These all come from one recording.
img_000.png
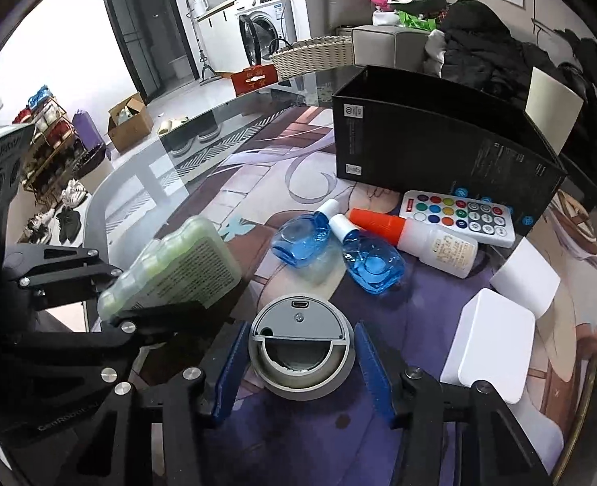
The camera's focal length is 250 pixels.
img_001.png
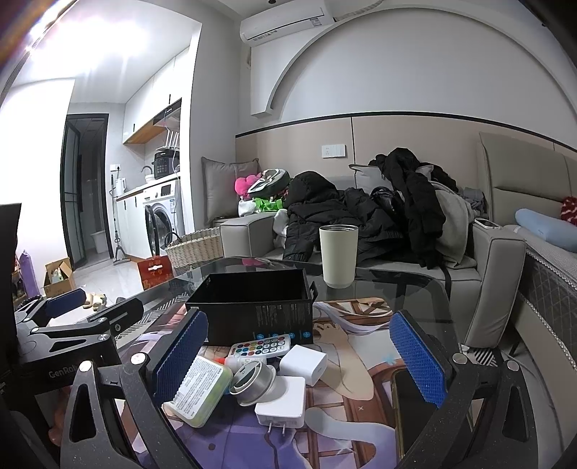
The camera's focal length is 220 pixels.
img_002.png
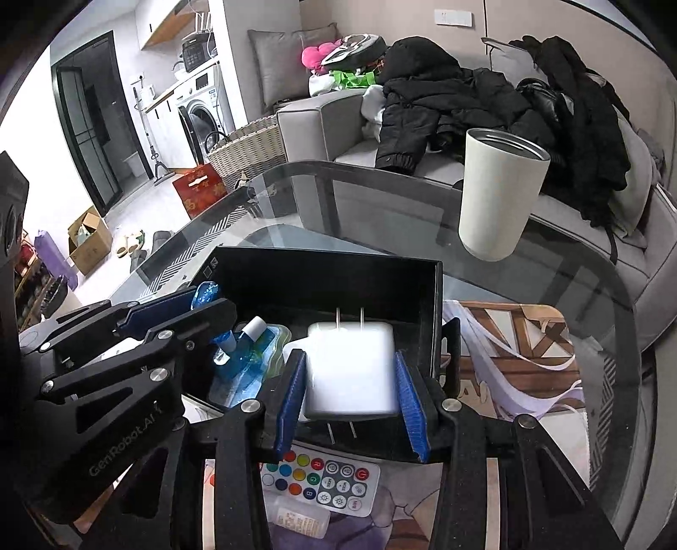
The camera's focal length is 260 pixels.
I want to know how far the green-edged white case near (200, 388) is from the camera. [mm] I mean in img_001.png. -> Estimated at 177mm.
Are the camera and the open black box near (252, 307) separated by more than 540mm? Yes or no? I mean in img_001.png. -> No
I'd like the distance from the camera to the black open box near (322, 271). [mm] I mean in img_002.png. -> Looks like 181mm.
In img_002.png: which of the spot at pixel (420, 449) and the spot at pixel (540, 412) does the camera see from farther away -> That would be the spot at pixel (540, 412).
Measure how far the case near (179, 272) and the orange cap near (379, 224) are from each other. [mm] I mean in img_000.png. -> It comes to 115mm.
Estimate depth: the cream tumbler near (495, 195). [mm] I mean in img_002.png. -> Around 192mm.
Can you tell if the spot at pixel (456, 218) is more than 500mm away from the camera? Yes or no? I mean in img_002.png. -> No
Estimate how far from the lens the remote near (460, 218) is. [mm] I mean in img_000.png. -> Maybe 140mm.
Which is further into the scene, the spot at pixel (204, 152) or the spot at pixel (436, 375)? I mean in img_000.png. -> That's the spot at pixel (204, 152).
